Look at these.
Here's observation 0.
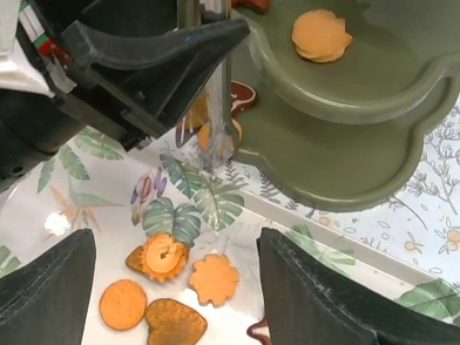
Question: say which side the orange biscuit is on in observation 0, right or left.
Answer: Left.

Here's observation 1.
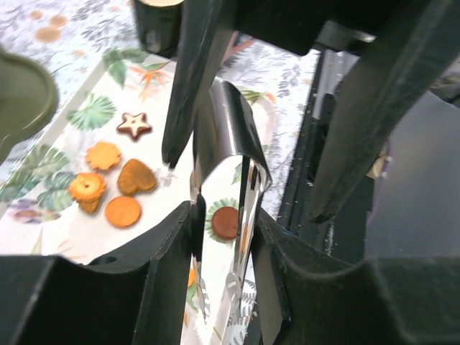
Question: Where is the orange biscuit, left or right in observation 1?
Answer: Left.

